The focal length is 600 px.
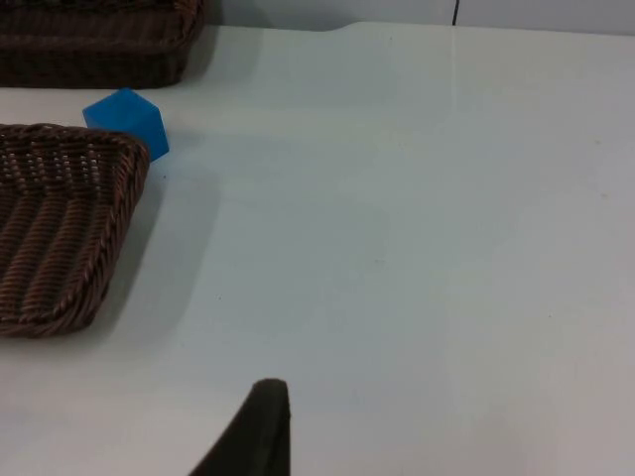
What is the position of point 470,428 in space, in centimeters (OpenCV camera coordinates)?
(10.2, 11.5, 40.3)

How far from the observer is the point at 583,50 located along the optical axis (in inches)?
27.21

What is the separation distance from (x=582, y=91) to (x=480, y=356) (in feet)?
1.169

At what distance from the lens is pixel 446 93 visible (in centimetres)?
64.0

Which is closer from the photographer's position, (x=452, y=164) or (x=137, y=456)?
(x=137, y=456)

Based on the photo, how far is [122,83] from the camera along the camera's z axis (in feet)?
2.087

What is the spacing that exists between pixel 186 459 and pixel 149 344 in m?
0.094

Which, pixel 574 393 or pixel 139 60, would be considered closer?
pixel 574 393

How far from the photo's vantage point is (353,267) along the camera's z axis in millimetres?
492

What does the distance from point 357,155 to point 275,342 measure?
220 mm

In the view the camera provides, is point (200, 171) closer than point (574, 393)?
No

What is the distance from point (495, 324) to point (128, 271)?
0.954ft

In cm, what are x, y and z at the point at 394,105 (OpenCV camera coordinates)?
(8.1, -15.5, 62.7)

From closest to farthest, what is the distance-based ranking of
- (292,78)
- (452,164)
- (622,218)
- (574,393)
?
(574,393)
(622,218)
(452,164)
(292,78)

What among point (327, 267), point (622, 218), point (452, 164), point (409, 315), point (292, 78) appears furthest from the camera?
point (292, 78)

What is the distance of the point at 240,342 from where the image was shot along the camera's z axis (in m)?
0.447

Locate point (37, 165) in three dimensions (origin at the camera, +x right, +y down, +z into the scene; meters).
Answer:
(-0.236, -0.076, 0.516)

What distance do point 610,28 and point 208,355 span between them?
0.606 metres

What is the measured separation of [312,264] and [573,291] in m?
0.206

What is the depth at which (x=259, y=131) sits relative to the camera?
1.978 feet

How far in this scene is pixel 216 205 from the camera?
21.16 inches

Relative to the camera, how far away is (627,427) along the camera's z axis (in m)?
0.403

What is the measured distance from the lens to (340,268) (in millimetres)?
491
